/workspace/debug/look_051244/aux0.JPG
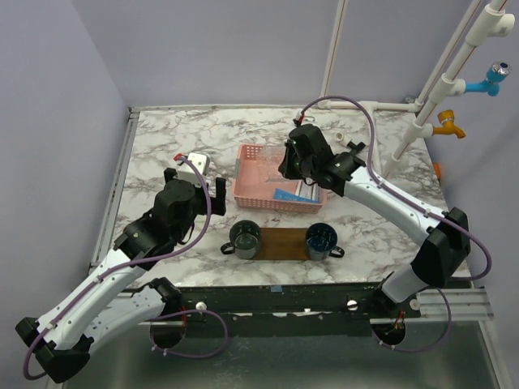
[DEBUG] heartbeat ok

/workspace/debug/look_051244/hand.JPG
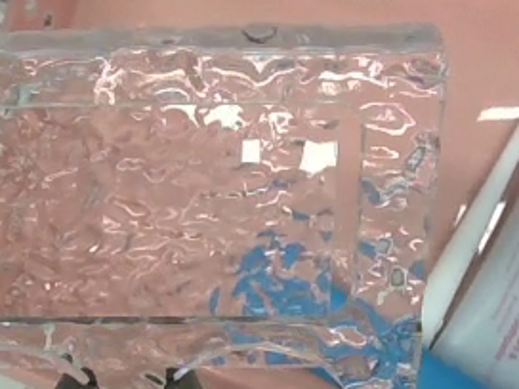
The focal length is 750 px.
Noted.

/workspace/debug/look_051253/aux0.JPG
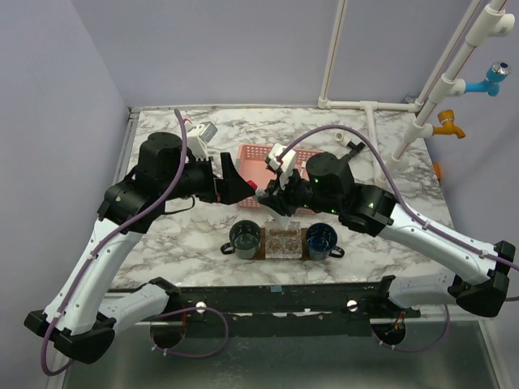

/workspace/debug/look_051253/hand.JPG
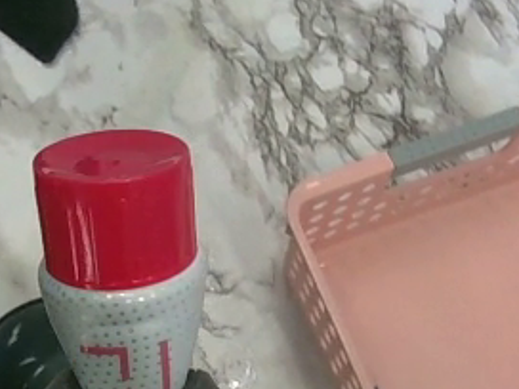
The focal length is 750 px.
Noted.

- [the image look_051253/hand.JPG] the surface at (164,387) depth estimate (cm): 13
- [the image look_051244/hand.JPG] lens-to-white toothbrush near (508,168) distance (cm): 31
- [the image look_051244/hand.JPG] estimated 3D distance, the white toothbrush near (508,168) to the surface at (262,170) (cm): 21
